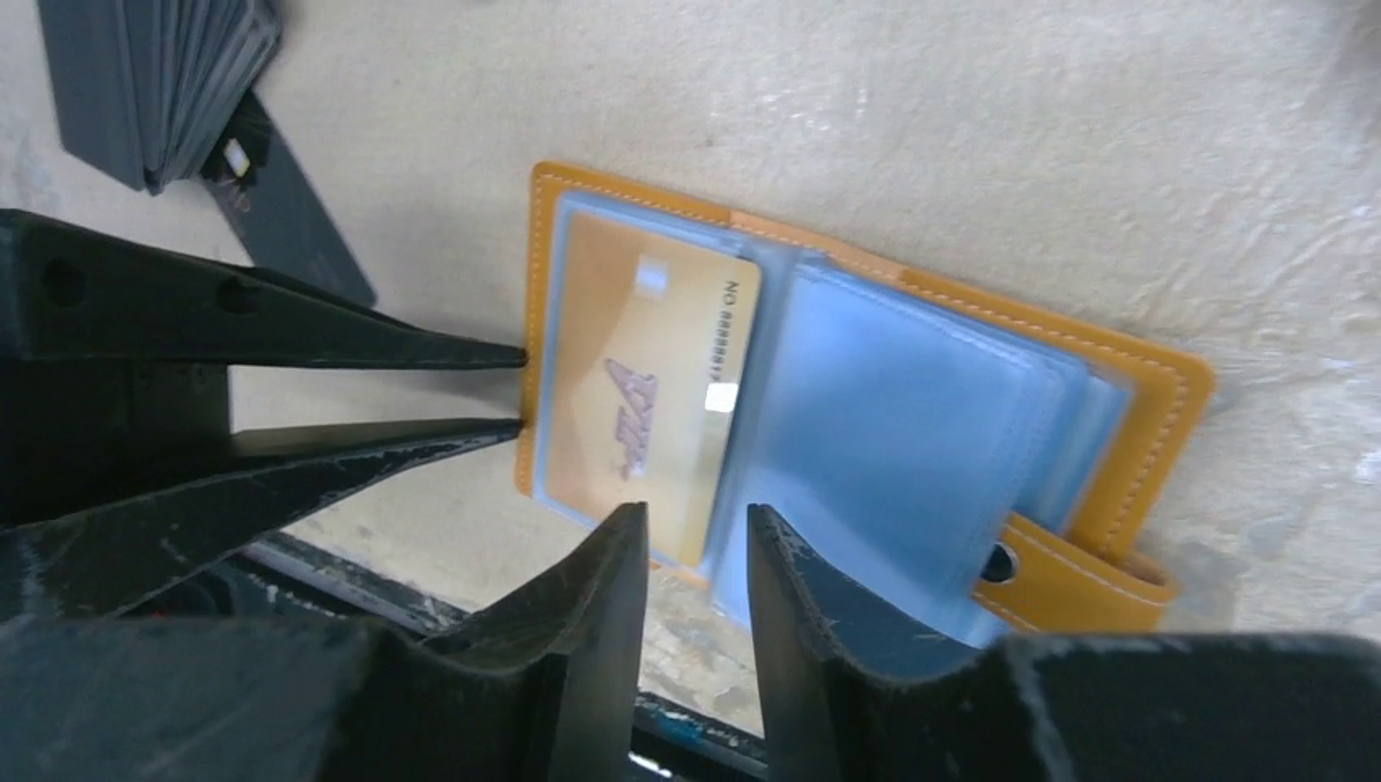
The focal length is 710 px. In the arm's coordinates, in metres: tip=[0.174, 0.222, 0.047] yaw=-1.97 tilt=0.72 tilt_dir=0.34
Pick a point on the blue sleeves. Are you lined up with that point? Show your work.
Blue sleeves: at (912, 424)
Going straight down, the gripper lands at: (754, 479)
Error right in the picture ≈ 0.037 m
Error up in the picture ≈ 0.022 m
Picture right, in the arm's axes = (cos(yaw), sin(yaw)) = (cos(-1.97), sin(-1.97)) = (-0.389, -0.921)
Picture up, in the arm's axes = (-sin(yaw), cos(yaw)) = (0.921, -0.389)
Move = error right × picture right + error up × picture up = 0.037 × (-0.389, -0.921) + 0.022 × (0.921, -0.389) = (0.006, -0.043) m
New position = tip + move = (0.174, 0.222) + (0.006, -0.043) = (0.180, 0.179) m
Length of the move = √(0.006² + (-0.043)²) = 0.043 m
Lined up (within 0.02 m)? 0.043 ≥ 0.02, so no
